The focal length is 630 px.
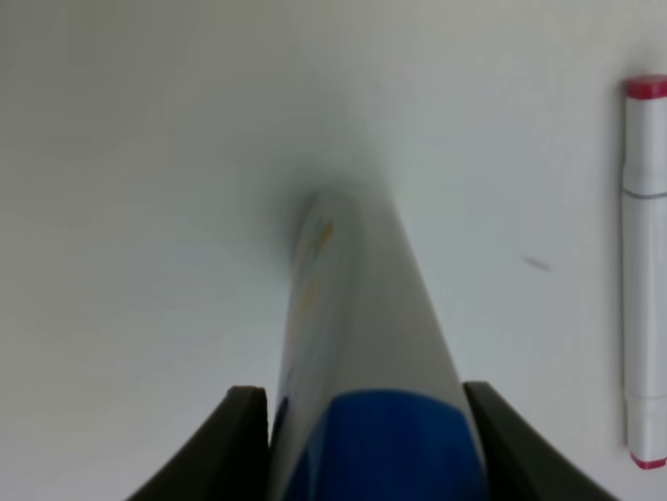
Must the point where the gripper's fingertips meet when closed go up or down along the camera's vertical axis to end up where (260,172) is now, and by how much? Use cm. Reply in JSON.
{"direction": "up", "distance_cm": 5.5}

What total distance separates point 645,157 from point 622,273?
1.71 inches

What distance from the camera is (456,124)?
0.640 feet

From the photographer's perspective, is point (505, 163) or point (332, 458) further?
point (505, 163)

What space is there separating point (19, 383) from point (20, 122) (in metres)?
0.086

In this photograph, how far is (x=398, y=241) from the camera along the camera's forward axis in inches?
8.14

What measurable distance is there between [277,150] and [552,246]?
98 millimetres

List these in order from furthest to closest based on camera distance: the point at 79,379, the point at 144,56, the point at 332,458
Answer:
1. the point at 79,379
2. the point at 144,56
3. the point at 332,458

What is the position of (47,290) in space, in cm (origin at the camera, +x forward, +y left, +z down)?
(19.9, 9.1, 1.1)

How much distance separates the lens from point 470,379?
232 mm

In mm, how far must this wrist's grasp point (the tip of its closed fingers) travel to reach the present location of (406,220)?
93

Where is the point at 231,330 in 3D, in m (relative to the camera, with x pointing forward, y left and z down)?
(0.212, 0.036, 0.026)

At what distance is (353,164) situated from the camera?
0.642 ft

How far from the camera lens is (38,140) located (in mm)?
182

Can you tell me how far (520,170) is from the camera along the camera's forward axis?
203 millimetres

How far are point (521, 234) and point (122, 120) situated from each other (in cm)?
13.0

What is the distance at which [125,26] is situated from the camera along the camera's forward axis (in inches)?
6.82

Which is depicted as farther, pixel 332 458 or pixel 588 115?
pixel 588 115

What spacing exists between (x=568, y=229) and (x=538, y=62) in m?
0.057

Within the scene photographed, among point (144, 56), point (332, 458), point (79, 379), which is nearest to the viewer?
point (332, 458)

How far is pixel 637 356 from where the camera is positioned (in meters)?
0.230

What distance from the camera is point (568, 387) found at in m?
0.238

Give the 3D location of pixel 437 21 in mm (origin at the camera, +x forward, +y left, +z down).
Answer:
(183, -28, -67)

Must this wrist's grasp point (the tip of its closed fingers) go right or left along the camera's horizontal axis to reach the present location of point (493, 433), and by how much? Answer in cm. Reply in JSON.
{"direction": "right", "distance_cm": 2.0}

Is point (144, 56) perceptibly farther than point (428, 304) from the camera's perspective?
No

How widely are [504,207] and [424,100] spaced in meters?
0.045

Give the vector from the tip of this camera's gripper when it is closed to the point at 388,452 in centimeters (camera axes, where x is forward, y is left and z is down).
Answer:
(-4.3, -0.3, -0.5)
